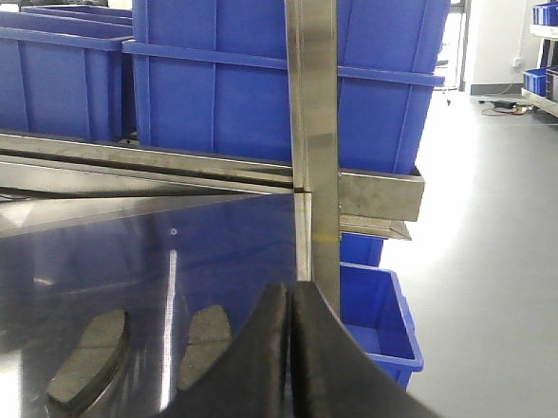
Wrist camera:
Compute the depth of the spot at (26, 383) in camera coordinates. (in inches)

around 13 inches

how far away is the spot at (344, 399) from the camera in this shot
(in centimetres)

around 7 centimetres

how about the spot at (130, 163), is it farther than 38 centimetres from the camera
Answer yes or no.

yes

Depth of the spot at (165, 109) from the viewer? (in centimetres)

around 72 centimetres

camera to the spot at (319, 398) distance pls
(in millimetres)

around 69 millimetres

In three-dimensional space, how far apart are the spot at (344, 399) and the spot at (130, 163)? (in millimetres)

around 689 millimetres

